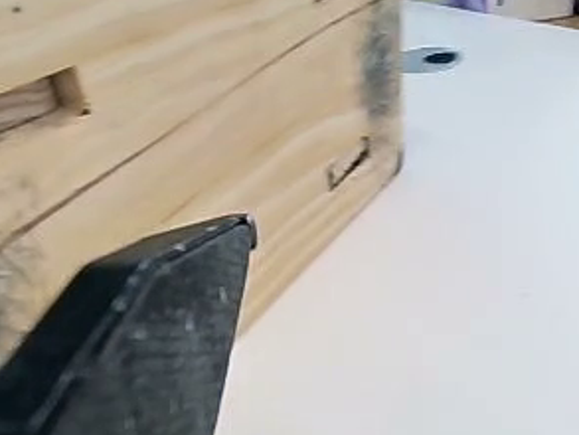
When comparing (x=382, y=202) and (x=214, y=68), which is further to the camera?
(x=382, y=202)

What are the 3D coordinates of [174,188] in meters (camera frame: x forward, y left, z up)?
(0.198, 0.034, 0.009)

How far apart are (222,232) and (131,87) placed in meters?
0.093

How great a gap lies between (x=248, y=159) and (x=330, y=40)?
0.062m

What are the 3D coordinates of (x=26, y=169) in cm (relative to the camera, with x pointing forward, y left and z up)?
(16.0, 6.1, 1.2)

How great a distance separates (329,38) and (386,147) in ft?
0.271

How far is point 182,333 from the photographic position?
82 mm

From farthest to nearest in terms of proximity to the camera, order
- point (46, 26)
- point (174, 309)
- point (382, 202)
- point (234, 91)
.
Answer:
point (382, 202) > point (234, 91) > point (46, 26) > point (174, 309)

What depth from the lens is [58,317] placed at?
2.81 inches

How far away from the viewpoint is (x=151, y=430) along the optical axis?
0.241 ft

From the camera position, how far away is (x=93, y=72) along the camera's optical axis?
16.6 centimetres

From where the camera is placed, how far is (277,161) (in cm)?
23.6

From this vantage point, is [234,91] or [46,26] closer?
[46,26]

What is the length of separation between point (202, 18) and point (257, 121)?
4.4 centimetres

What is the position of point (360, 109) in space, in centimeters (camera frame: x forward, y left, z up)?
(27.4, -3.3, 5.0)

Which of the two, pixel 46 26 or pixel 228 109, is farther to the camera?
pixel 228 109

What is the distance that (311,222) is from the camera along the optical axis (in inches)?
10.53

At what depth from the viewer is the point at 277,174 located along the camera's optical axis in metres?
0.238

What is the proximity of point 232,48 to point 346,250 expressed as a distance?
0.116 meters

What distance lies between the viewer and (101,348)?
66 millimetres

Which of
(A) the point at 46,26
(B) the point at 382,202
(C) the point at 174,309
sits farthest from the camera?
(B) the point at 382,202

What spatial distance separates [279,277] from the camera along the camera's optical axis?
0.259m

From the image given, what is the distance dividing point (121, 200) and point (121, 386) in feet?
0.397
